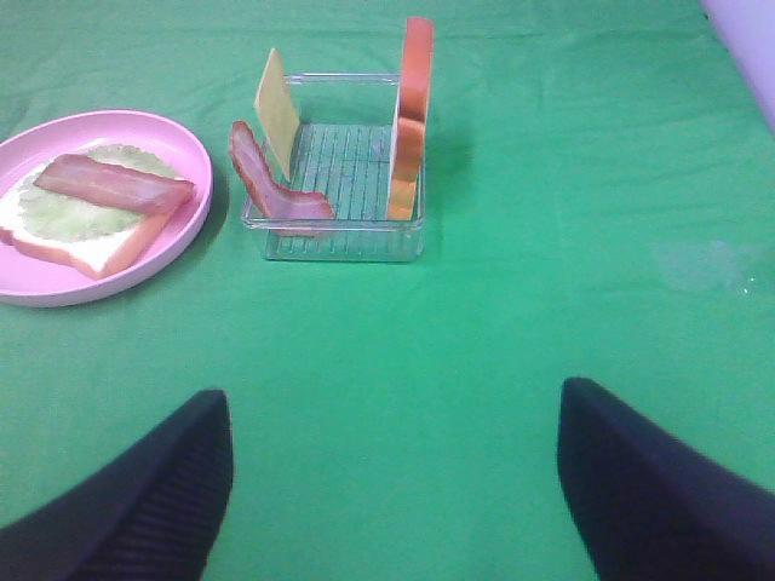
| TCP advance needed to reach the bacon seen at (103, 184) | 0.38 metres. |
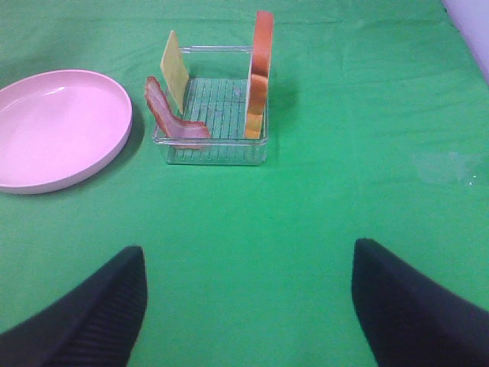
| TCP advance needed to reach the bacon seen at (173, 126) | 0.38 metres. |
